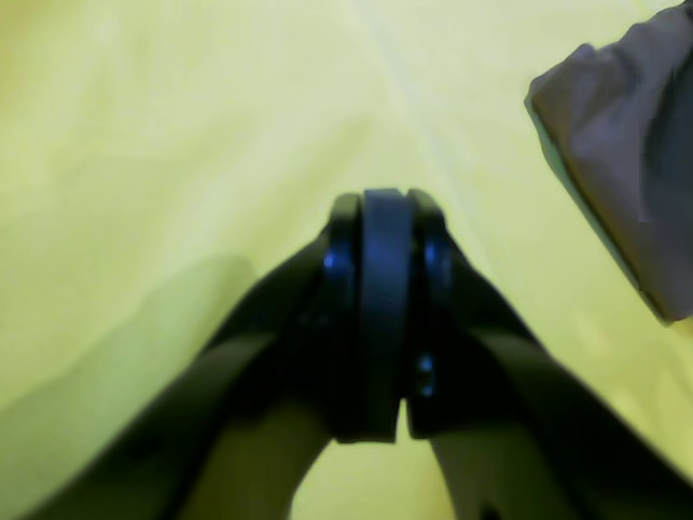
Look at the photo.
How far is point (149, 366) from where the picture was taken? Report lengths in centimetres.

15.7 centimetres

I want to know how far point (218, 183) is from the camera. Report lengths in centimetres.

18.4 centimetres

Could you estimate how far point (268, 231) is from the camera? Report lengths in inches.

7.3 inches

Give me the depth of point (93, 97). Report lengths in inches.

6.9 inches

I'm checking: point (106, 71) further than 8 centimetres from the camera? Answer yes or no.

yes

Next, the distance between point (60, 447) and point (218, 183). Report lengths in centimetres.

8.5 centimetres

